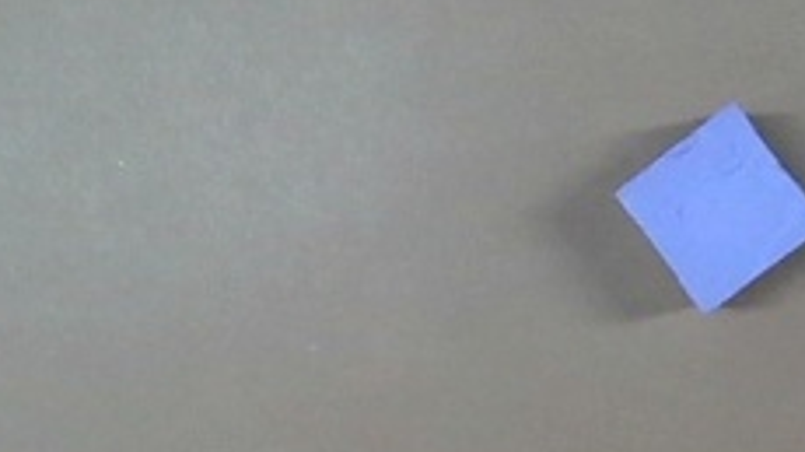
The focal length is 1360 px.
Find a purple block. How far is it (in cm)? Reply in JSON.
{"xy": [719, 204], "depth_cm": 52.9}
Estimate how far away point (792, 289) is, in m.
0.591
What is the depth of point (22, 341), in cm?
60.9
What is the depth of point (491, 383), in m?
0.603
